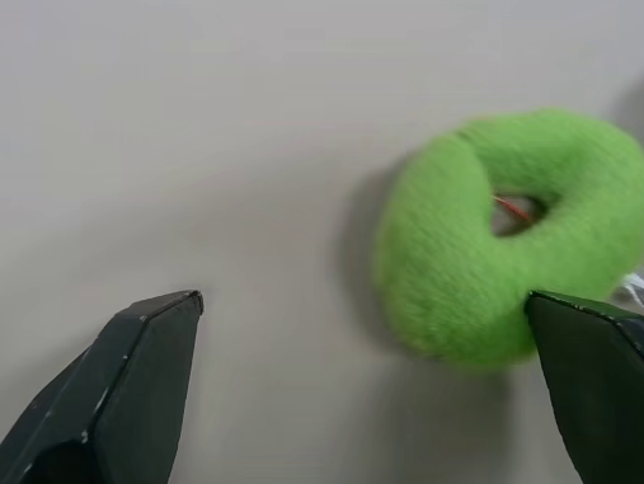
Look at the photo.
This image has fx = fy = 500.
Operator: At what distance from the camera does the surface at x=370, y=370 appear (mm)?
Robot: Estimated at 105 millimeters.
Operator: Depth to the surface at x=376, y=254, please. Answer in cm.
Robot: Looks like 11.0 centimeters.
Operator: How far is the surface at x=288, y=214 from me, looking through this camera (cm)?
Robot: Roughly 11.9 centimeters.
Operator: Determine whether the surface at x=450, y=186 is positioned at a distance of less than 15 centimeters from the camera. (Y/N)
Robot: Y
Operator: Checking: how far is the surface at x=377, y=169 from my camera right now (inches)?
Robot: About 4.9 inches.
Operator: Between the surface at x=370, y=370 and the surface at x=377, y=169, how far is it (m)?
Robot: About 0.050 meters, straight-line.
